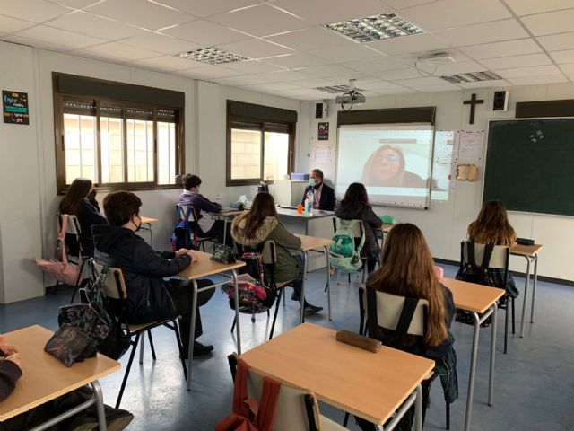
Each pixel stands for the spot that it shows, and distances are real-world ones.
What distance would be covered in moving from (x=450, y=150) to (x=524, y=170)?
1032mm

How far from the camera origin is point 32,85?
4.33 m

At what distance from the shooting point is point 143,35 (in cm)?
381

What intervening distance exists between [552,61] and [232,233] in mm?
3692

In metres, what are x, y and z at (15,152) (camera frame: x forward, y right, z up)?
(4.29, -2.73, 0.64)

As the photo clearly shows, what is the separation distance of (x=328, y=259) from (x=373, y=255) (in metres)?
0.88

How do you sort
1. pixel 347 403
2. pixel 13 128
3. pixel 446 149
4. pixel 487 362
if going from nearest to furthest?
pixel 347 403 → pixel 487 362 → pixel 13 128 → pixel 446 149

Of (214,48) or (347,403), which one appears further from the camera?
(214,48)

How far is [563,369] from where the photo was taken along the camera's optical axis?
325cm

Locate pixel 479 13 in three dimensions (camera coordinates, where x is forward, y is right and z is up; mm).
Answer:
(3006, 1357, 1427)

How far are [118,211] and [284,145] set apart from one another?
5646 millimetres

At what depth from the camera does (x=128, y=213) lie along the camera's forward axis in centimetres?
258

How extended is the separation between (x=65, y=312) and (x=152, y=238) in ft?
11.6

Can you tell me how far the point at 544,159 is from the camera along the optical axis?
18.2 ft

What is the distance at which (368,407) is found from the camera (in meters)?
1.34

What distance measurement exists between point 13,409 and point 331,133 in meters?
6.85

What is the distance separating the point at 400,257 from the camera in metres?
1.98

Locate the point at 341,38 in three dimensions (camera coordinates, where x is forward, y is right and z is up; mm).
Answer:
(3742, 477, 1556)

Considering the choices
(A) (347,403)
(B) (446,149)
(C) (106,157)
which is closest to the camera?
(A) (347,403)

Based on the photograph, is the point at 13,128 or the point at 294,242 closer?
the point at 294,242

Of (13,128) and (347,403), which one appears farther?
(13,128)

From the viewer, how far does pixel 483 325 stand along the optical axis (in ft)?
10.3

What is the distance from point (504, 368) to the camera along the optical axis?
127 inches
